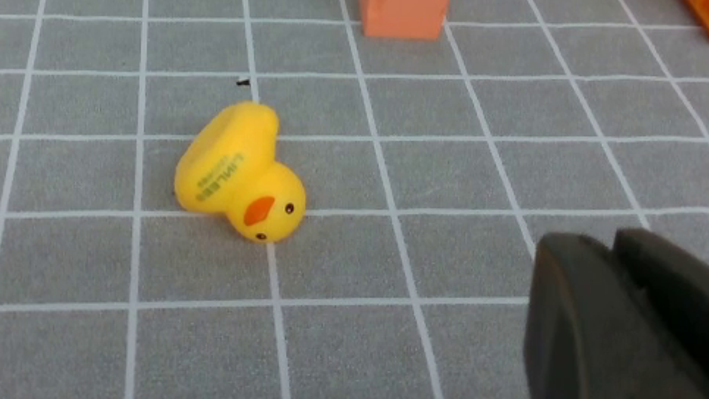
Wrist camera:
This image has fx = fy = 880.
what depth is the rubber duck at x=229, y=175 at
29.8 cm
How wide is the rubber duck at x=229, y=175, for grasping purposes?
4.3 cm
